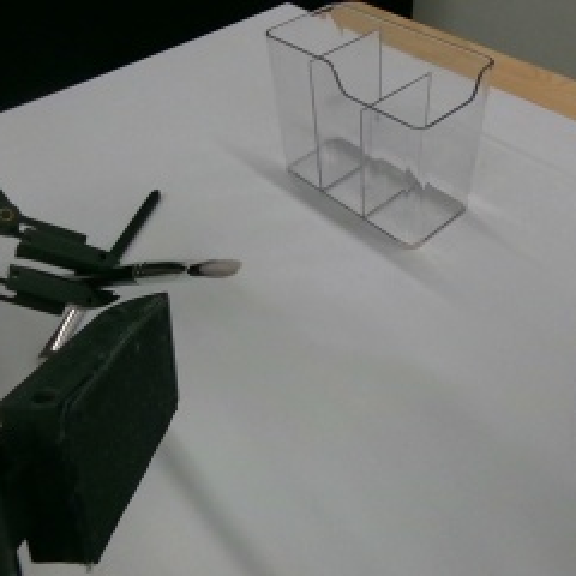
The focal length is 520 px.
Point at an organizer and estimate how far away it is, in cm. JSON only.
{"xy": [349, 111], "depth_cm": 29.4}
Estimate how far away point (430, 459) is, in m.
0.237
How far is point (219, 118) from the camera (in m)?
0.444
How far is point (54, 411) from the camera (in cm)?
6.1
